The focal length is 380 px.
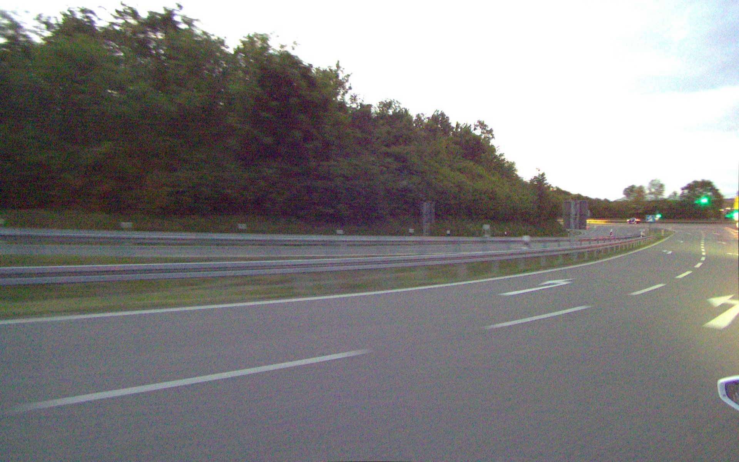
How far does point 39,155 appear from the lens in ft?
63.2

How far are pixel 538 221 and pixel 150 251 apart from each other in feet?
173

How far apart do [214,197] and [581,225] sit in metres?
21.5

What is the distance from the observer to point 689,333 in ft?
19.4

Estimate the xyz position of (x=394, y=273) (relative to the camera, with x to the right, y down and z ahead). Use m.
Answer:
(0.75, 1.30, 12.89)

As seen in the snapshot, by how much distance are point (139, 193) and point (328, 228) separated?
439 inches

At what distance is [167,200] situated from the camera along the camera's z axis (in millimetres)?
20991

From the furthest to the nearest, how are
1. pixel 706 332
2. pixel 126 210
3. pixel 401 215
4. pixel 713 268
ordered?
pixel 401 215
pixel 126 210
pixel 713 268
pixel 706 332

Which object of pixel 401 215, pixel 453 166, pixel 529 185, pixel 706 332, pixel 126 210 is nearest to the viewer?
pixel 706 332

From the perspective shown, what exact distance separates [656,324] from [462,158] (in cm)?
5228

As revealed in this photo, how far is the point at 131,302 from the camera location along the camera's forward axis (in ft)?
26.4

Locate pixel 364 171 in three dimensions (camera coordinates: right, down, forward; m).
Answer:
(-0.58, -4.55, 28.63)

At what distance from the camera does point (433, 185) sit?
3472 cm

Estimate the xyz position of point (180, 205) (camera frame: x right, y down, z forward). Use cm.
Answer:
(-1110, -159, 2190)

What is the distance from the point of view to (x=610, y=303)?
27.0 ft

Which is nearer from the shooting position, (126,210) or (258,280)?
(258,280)

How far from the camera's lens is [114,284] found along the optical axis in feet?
29.6

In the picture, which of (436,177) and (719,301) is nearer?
(719,301)

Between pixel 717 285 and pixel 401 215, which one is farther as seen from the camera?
pixel 401 215

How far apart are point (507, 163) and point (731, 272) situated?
57023 millimetres

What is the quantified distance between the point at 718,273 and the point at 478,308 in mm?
12805

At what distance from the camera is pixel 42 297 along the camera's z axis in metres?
8.15

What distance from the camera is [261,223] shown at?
2346 cm
